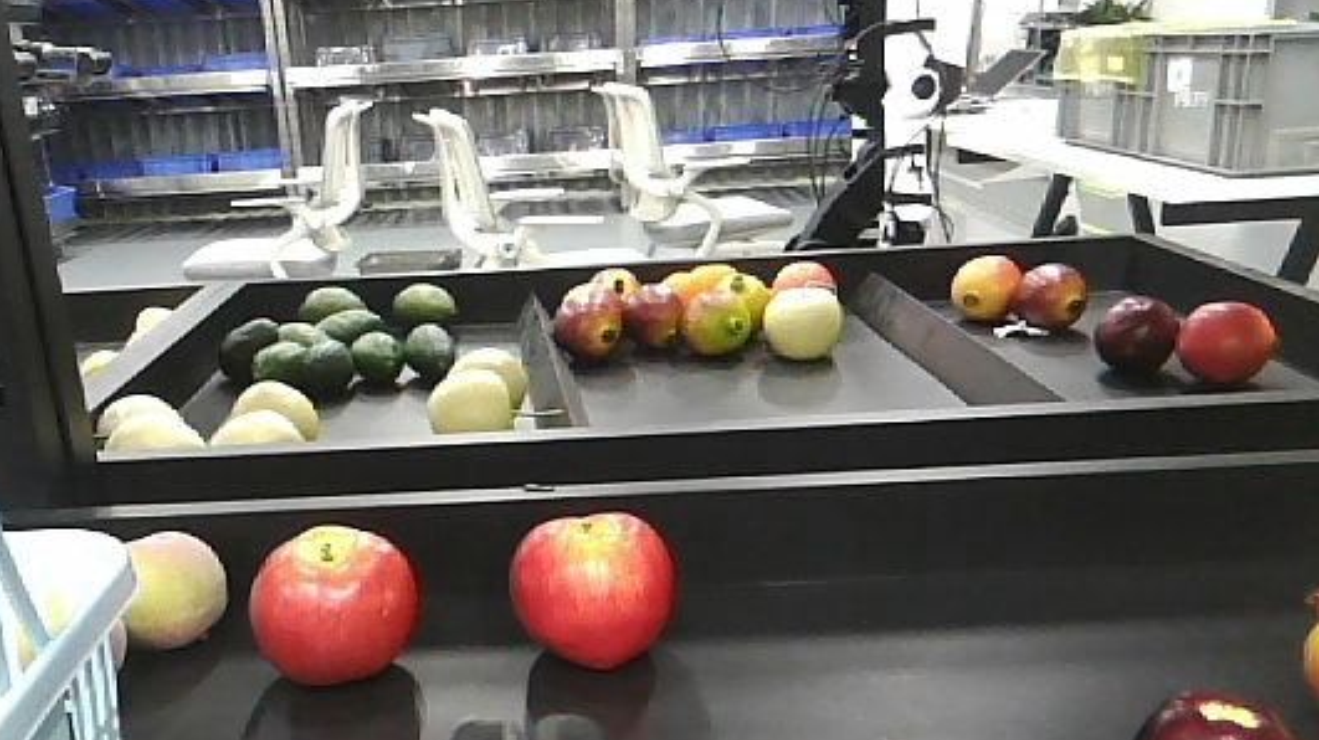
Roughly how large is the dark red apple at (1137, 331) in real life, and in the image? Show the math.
Real size ≈ 7.3 cm
Endpoints: (1118, 370), (1153, 299)
Size in pixels = √((1153 − 1118)² + (370 − 299)²) = 79 px
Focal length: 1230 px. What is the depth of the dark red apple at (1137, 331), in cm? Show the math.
Distance from the camera = focal length × real size ÷ size in pixels = 1230 × 7.3 ÷ 79 = 113.7 cm
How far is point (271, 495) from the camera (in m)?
0.94
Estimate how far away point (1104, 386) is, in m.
1.19
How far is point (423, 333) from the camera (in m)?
1.34
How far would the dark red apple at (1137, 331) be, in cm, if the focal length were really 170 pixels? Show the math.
Distance from the camera = focal length × real size ÷ size in pixels = 170 × 7.3 ÷ 79 = 15.7 cm
